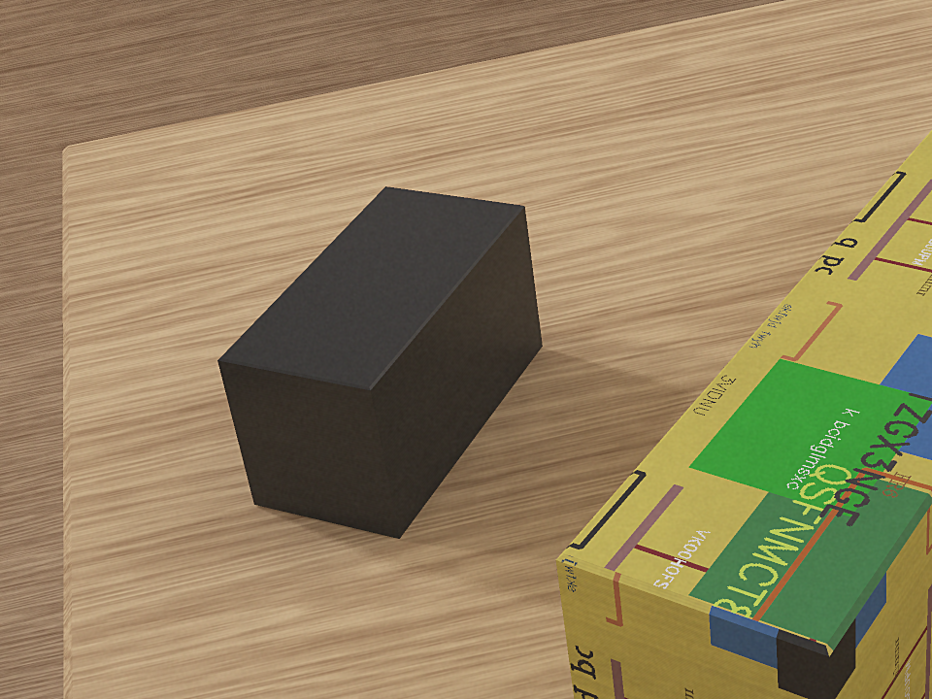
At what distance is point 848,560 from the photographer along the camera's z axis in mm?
218

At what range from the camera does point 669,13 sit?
2704mm

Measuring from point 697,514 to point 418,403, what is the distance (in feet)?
0.282

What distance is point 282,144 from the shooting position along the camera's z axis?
43.6 centimetres

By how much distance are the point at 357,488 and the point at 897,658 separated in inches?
4.21

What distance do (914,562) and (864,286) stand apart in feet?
0.181

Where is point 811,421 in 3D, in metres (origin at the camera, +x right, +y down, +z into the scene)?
(0.047, 0.010, 0.242)

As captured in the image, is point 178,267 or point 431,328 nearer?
point 431,328

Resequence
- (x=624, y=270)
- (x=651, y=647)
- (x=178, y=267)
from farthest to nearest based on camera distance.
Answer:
(x=178, y=267)
(x=624, y=270)
(x=651, y=647)

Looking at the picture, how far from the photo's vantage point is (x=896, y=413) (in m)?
0.241

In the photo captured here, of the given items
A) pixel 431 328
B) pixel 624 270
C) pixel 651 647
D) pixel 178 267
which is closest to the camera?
pixel 651 647

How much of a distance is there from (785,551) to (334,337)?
10.6cm

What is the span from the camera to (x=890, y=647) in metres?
0.226

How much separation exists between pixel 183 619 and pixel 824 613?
12.6 centimetres

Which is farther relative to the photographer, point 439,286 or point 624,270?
point 624,270

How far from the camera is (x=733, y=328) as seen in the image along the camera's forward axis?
347mm

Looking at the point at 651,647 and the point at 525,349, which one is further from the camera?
the point at 525,349

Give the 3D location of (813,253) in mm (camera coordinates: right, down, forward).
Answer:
(72, -20, 365)

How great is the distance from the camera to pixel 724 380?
252 mm

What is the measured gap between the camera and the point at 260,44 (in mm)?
2804

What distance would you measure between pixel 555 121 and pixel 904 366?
192mm

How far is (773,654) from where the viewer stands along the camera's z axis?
212 millimetres

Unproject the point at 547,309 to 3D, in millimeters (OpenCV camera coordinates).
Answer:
(17, -8, 361)
